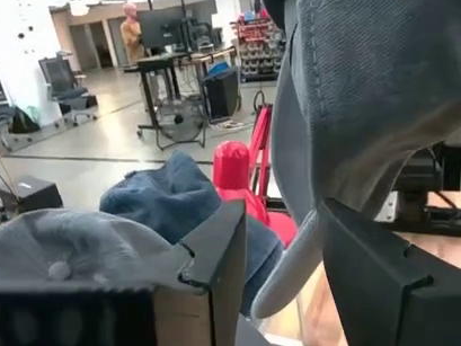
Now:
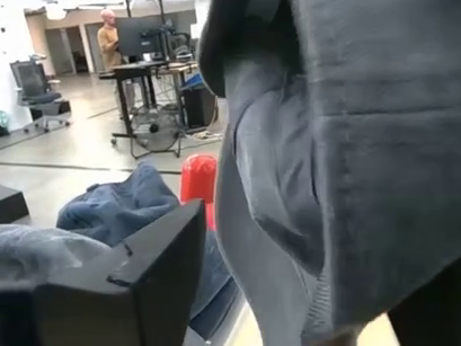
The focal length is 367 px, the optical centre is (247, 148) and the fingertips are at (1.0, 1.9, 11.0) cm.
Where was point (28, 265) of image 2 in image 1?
[79, 245]
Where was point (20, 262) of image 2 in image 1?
[72, 242]
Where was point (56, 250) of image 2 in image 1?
[104, 232]
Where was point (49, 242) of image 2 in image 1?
[96, 225]
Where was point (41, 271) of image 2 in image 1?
[90, 250]
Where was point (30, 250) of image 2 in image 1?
[81, 232]
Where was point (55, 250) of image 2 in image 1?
[103, 232]
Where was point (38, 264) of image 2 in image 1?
[88, 244]
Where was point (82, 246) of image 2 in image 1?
[128, 228]
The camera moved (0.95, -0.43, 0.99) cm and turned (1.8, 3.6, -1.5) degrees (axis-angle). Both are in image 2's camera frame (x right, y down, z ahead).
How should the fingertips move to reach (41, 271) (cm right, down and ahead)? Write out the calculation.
Same point in image 1: (90, 250)
Lens distortion: small, but the point shifts too little to triangulate reliably
Estimated depth ≈ 28.3 cm
Right of the camera ≈ -16.2 cm
Down from the camera ≈ 9.5 cm
Offset = (right, down, depth) - fingertips = (-16.2, 9.5, 28.3) - (1.0, 1.9, 11.0) = (-17.2, 7.6, 17.3) cm
Between the fingers? no
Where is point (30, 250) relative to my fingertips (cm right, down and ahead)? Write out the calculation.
Same point in image 1: (81, 232)
Lens distortion: small
Without the rotation = (81, 232) rotated by (-1.8, -3.6, 1.5) degrees = (49, 242)
Parallax in x = 49 - 30 = 19 px
Pixels from centre = 49 - 247 = -198 px
Depth = (focal length × move right - pixels from centre × move ahead) / parallax = (367 × 0.95 - (-198) × 0.99) / 19 = (348.65 - (-196.02)) / 19 = 544.67 / 19 = 28.7 cm
Right of the camera ≈ -17.2 cm
Down from the camera ≈ 8.1 cm
Offset = (right, down, depth) - fingertips = (-17.2, 8.1, 28.7) - (1.0, 1.9, 11.0) = (-18.2, 6.2, 17.7) cm
Between the fingers? no
